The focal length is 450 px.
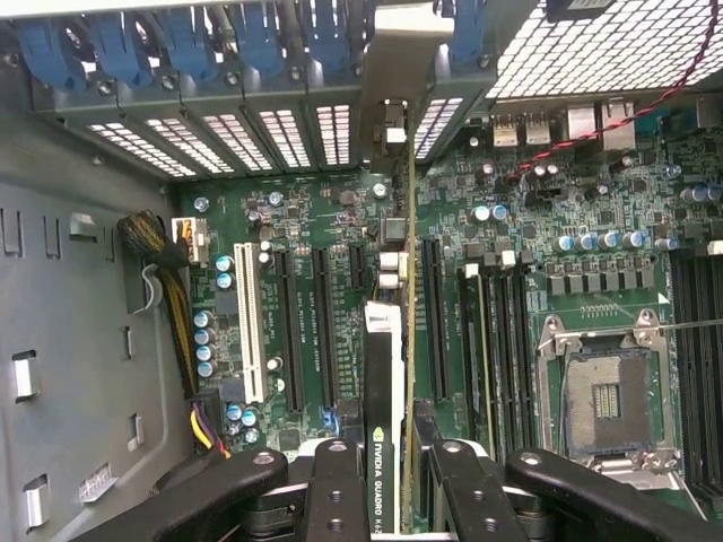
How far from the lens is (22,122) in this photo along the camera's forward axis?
0.447 ft

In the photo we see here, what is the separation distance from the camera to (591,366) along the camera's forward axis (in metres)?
0.25

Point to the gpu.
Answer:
(384, 372)

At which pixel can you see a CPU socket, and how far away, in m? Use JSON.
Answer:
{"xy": [606, 395], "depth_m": 0.254}

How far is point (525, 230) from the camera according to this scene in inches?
9.96

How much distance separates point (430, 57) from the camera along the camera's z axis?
12.6cm

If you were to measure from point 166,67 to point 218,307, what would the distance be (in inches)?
5.41

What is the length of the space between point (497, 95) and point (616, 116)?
0.07m

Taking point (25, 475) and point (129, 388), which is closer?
point (25, 475)

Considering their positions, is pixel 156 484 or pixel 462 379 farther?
pixel 462 379

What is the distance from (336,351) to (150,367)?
3.73 inches

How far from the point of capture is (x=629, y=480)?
0.802ft

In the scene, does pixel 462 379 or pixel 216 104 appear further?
pixel 462 379

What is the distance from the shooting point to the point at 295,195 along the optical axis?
251 mm

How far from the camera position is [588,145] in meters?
0.24

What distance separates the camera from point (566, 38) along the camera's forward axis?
0.529 ft

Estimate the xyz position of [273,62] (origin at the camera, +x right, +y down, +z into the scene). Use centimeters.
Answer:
(-2.6, -6.5, 13.4)

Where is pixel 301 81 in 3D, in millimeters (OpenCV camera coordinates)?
(-19, -62, 142)

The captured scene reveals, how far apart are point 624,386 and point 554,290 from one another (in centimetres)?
7.0
